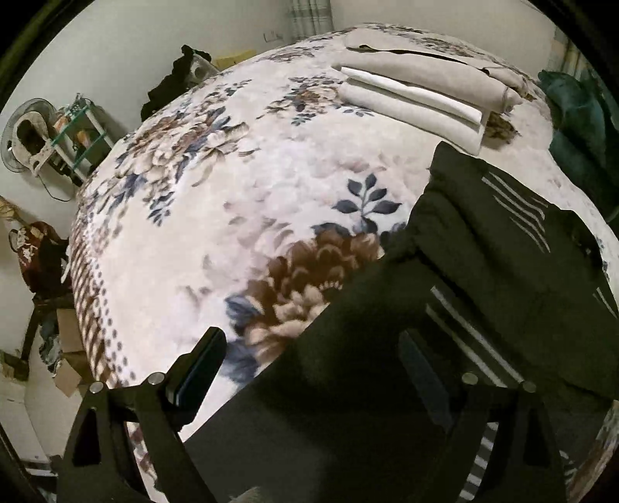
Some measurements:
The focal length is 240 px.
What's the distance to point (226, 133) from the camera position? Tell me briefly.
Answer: It's roughly 33.9 centimetres from the lens.
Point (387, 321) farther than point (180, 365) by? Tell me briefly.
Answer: Roughly 10.0 centimetres farther from the camera.
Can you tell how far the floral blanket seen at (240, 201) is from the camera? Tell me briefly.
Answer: The floral blanket seen at (240, 201) sits about 26.5 centimetres away.
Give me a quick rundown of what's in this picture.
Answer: An open black gripper is over a bed with a floral cover, with a dark striped garment and a stack of folded light-coloured fabric on it, and a fan and assorted items off to the left.
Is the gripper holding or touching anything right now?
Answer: The jaws are open with nothing held between them, though I can't tell if they're touching the fabric below.
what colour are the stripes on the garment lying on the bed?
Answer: White or light grey
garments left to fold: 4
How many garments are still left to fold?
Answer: There are 4 garments left to fold.
